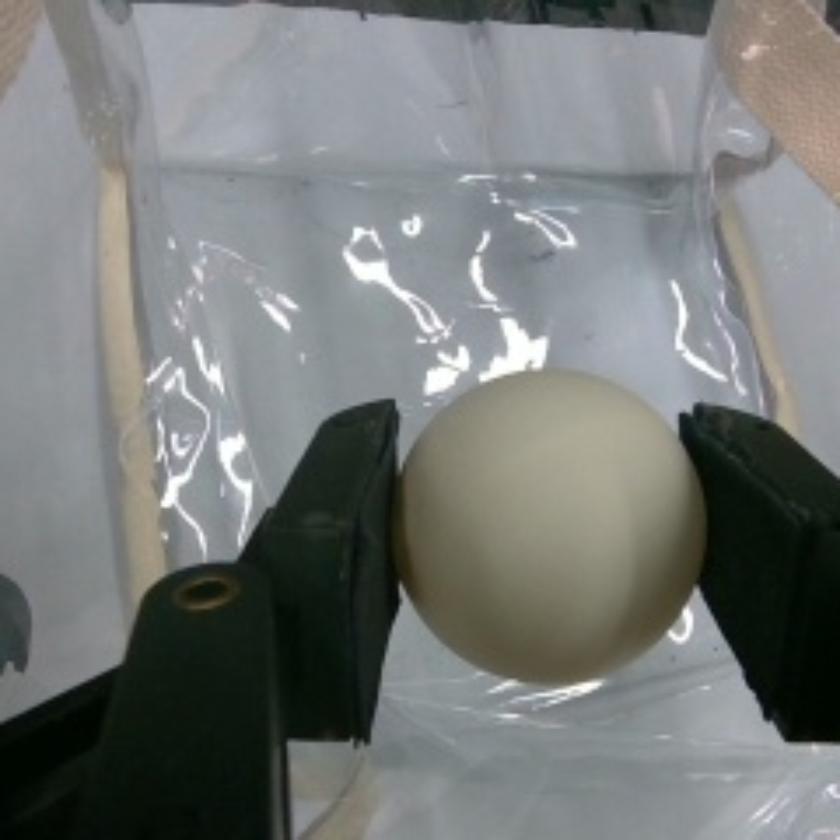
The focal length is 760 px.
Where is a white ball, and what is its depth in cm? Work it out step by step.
Location: (551, 498)
Endpoints: (400, 526), (705, 526)
Span in the image = 705 - 400 = 305 px
Physical span ≈ 3.6 cm
Depth = focal length * physical span / span in the image = 760 * 3.6 / 305 = 9.0 cm
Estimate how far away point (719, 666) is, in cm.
27.5
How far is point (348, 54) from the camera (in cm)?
29.8
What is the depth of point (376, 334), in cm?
27.2
